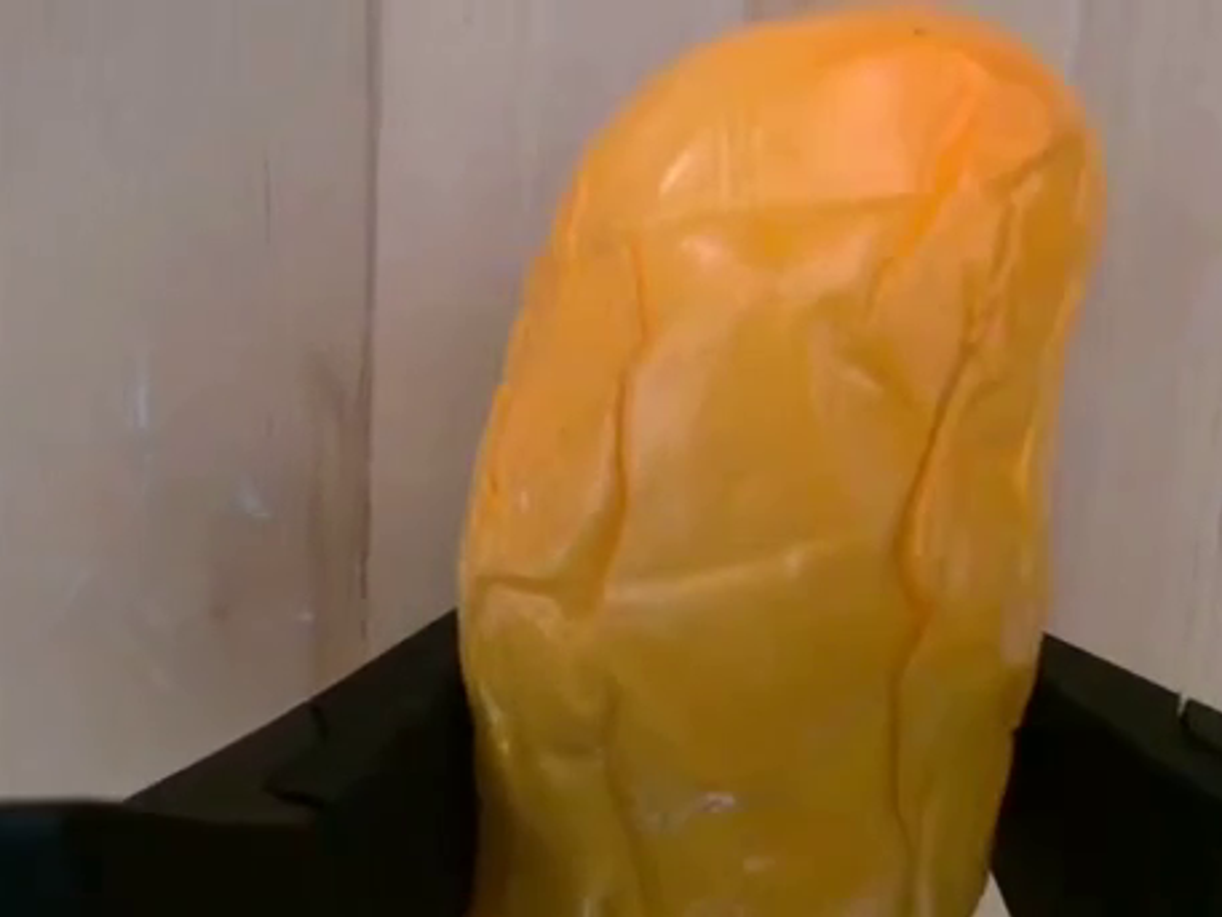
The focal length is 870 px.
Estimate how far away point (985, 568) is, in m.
0.069
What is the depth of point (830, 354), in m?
0.067
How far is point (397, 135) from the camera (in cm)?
10.7
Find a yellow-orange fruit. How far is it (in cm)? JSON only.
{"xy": [758, 482], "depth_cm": 6.7}
